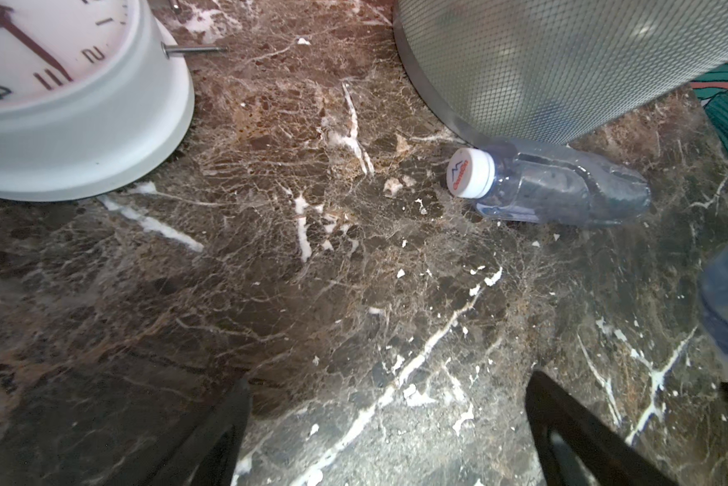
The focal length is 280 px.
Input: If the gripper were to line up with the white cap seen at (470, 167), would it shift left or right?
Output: Right
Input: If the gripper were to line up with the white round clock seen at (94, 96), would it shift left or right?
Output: Left
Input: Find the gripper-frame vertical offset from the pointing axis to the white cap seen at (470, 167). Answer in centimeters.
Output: Up by 3.7 cm
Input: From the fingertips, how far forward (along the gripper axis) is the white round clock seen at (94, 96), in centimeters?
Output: 5.7 cm
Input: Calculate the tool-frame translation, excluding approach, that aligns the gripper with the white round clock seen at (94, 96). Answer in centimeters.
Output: Left by 11.1 cm, then up by 8.1 cm
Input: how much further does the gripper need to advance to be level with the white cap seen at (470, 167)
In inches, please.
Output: 4.7 in
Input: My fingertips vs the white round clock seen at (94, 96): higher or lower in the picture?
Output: Lower
